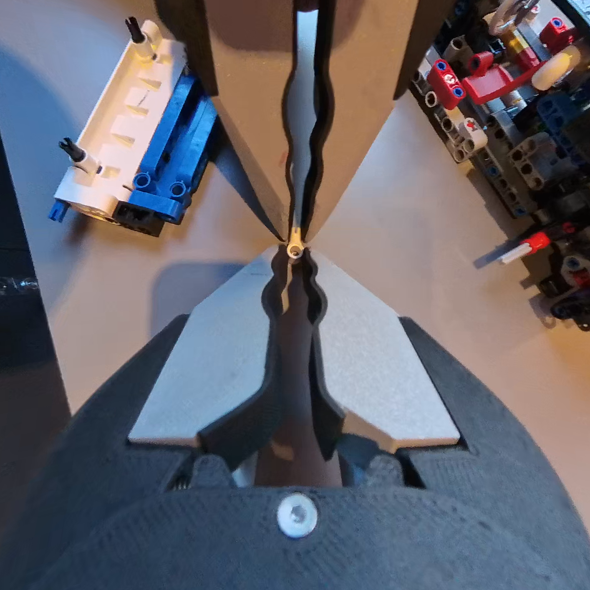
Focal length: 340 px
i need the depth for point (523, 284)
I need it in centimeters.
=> Approx. 16.6 centimeters.
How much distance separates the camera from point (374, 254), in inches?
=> Approx. 6.3 inches.
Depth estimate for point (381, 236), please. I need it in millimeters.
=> Approx. 162 millimeters.
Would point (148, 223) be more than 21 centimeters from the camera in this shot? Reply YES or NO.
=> NO.
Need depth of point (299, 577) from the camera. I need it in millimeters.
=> Approx. 45 millimeters.
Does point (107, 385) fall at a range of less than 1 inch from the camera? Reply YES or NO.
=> NO.
